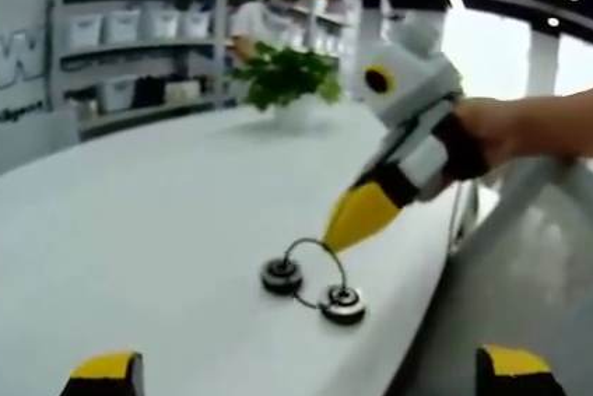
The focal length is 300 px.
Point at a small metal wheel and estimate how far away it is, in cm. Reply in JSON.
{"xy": [283, 274], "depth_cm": 29.1}
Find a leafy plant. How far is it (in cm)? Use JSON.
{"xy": [286, 74], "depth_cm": 85.1}
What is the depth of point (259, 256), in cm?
34.9
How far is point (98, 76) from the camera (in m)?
1.88
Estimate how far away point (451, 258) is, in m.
0.37
